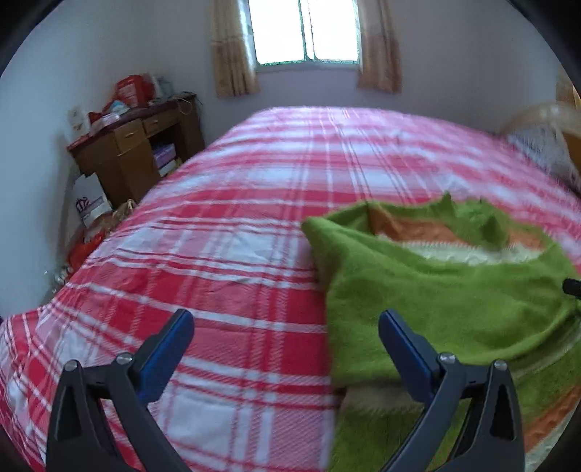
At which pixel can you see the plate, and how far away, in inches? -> Not in frame.
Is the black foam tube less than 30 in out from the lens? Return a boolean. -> Not found.
